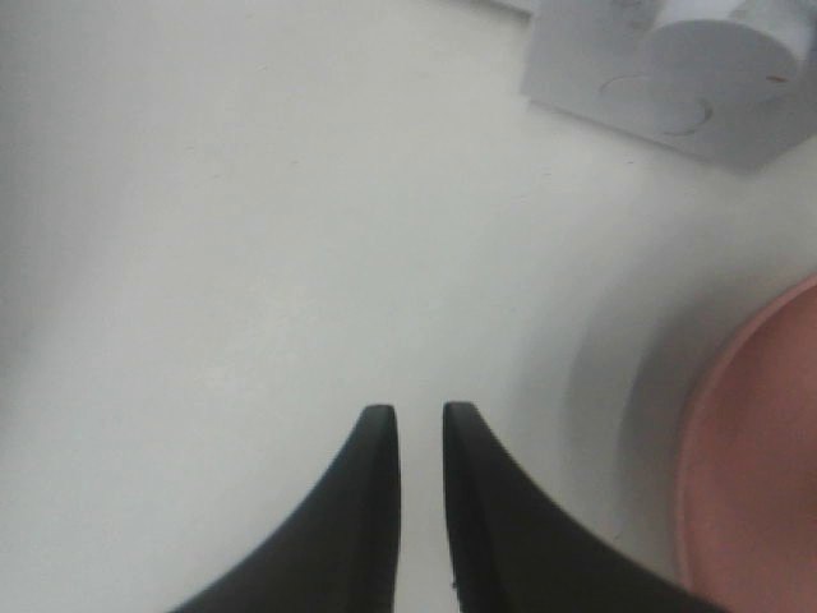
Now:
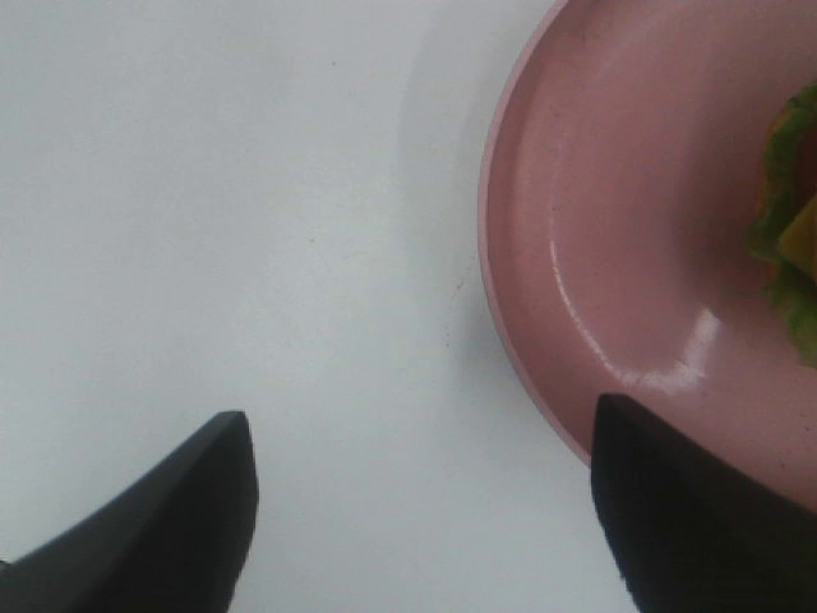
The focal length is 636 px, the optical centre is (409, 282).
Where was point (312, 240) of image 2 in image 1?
hidden
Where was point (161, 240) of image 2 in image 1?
[318, 451]
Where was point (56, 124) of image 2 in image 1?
[232, 322]
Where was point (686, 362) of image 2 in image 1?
out of view
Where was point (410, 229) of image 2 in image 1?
[570, 478]
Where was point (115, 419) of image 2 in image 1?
out of view
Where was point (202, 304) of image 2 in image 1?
hidden
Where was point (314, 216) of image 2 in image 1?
hidden
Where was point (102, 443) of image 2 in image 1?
out of view
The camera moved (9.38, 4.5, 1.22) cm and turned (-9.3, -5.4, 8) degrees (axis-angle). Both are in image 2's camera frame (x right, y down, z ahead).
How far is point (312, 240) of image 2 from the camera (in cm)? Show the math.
Match in image 1: hidden, so can't triangulate
Depth by eye ≈ 24.6 cm
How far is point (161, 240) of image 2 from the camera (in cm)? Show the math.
Match in image 1: (318, 451)
Lens distortion: small
Without the rotation = (318, 451) rotated by (9.3, 5.4, -8) degrees = (397, 350)
Parallax in x = 397 - 161 = 236 px
Pixels from centre = 397 - 409 = -12 px
Depth = (focal length × move right - pixels from centre × move ahead) / parallax = (636 × 9.38 - (-12) × 1.22) / 236 = (5965.68 - (-14.64)) / 236 = 5980.32 / 236 = 25.3 cm
